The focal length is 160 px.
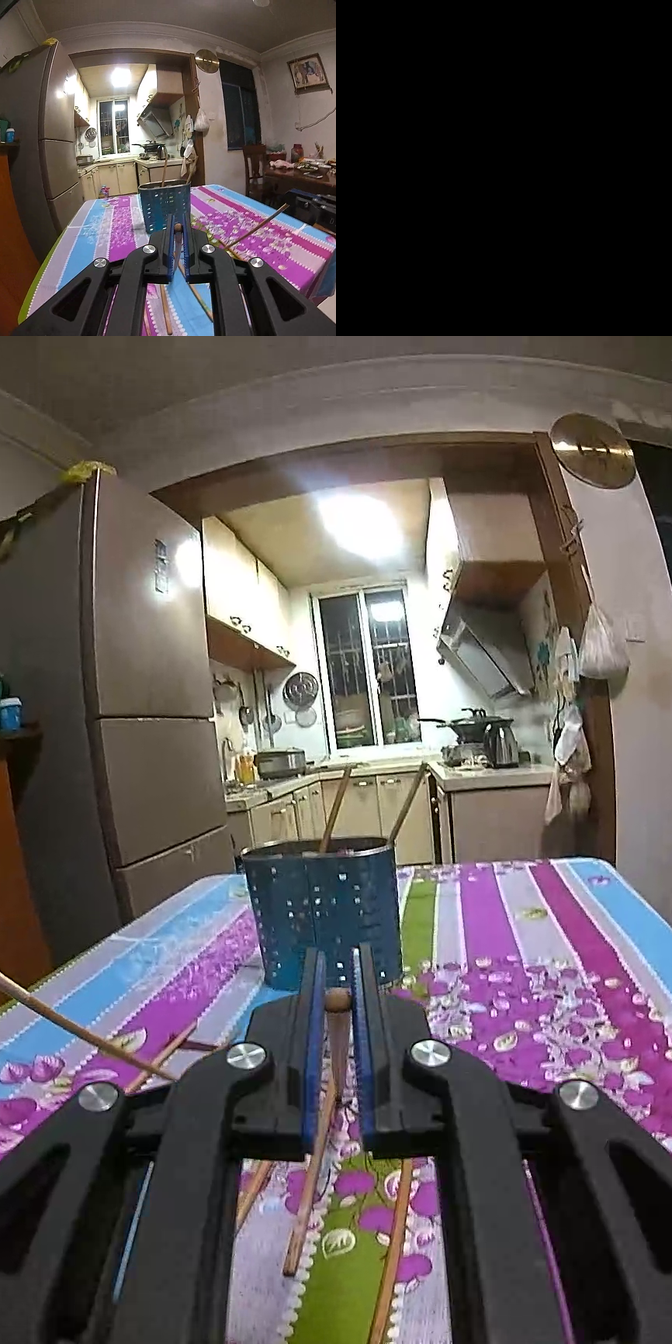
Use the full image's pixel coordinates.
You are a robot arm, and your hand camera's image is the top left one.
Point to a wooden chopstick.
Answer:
[177, 248]

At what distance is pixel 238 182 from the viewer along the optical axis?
1.966 metres

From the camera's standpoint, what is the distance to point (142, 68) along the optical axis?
2.270m

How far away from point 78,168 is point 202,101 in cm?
225.3

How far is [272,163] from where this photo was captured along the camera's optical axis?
1.311 metres

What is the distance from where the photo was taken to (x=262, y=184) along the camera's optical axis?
6.233 feet

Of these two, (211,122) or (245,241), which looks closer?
(245,241)

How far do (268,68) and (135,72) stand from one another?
87.82 inches

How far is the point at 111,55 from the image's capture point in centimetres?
134.2

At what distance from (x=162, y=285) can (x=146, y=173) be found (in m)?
1.822

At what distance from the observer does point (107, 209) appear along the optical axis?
0.652 m

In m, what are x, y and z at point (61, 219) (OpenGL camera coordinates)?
(-0.666, -0.308, -0.788)

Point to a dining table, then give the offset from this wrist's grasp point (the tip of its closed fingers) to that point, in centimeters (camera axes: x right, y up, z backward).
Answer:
[314, 180], offset (92.2, -2.7, -56.1)

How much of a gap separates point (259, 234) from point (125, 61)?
2.028 meters

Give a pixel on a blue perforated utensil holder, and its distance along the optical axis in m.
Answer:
(165, 206), 0.438 m

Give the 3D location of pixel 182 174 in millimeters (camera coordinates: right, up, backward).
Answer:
(178, -81, -1872)

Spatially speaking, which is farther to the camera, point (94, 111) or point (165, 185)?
point (94, 111)

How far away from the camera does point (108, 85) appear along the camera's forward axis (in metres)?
2.726

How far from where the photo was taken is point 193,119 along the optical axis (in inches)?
69.11

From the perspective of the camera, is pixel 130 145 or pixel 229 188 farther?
pixel 130 145
